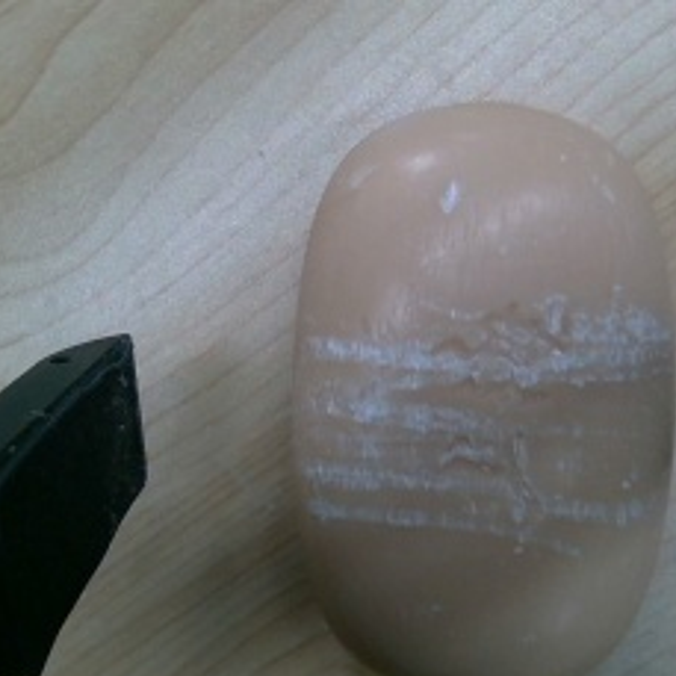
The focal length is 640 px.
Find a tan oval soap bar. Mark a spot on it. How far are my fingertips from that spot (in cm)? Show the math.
Where the fingertips would meet: at (417, 366), depth ≈ 11.2 cm
Tan oval soap bar: at (479, 429), depth ≈ 9.1 cm
Ahead = object depth - fingertip depth = 9.1 - 11.2 = -2.1 cm
Right of the fingertips ≈ 0.7 cm
Down from the fingertips ≈ 0.9 cm
Distance = √(ahead² + right² + down²) = √((-2.1)² + 0.7² + 0.9²) = 2.4 cm
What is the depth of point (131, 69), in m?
0.12
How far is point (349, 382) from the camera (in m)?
0.09
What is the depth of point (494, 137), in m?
0.09
